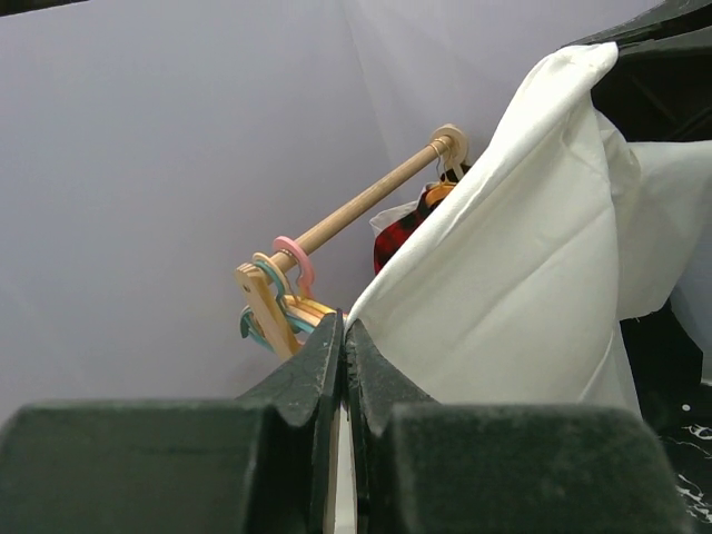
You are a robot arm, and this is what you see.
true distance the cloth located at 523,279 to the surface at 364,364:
114 mm.
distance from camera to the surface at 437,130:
853 mm.
